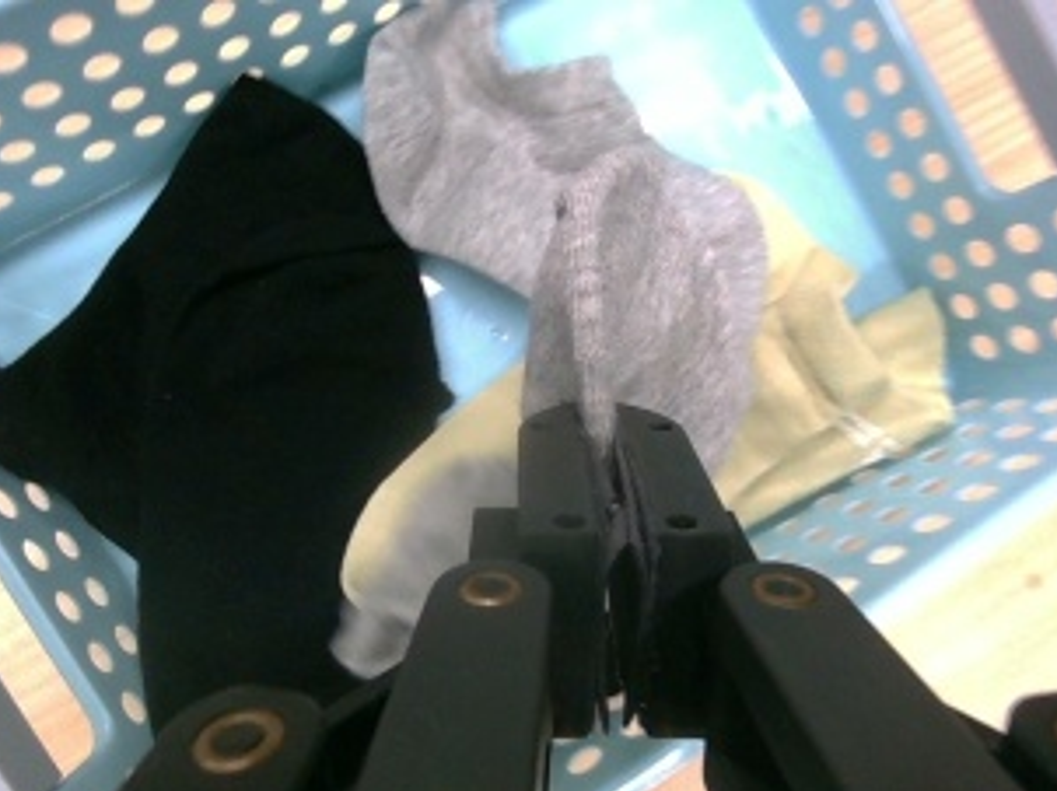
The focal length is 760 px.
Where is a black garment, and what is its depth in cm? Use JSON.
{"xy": [218, 404], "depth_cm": 21.5}
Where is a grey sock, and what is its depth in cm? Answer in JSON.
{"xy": [481, 131], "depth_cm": 23.0}
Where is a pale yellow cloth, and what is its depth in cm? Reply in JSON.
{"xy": [848, 404], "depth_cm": 22.8}
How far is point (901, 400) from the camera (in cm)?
22.8
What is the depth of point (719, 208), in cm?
23.7
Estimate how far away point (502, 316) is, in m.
0.242
